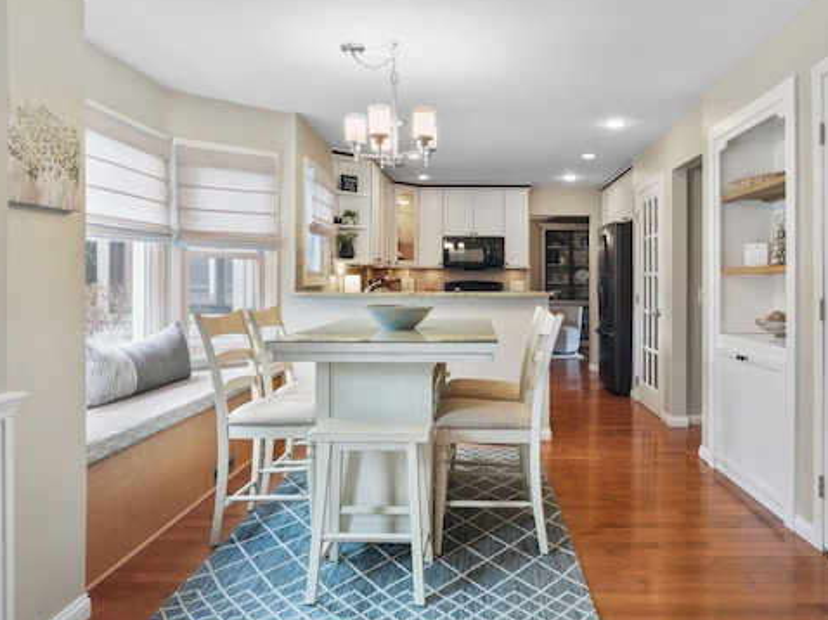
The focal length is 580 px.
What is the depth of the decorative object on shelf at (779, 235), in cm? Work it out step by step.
Opposite edges: (778, 211), (777, 265)
Actual size ~ 29.4 cm
Size in the image = sqrt((778 - 777)**2 + (265 - 211)**2) = 54 px
Distance from the camera = focal length * actual size / size in the image = 580 * 29.4 / 54 = 315.8 cm
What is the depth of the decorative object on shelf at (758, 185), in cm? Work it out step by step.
Opposite edges: (723, 194), (785, 189)
Actual size ~ 33.4 cm
Size in the image = sqrt((785 - 723)**2 + (194 - 189)**2) = 62 px
Distance from the camera = focal length * actual size / size in the image = 580 * 33.4 / 62 = 312.5 cm
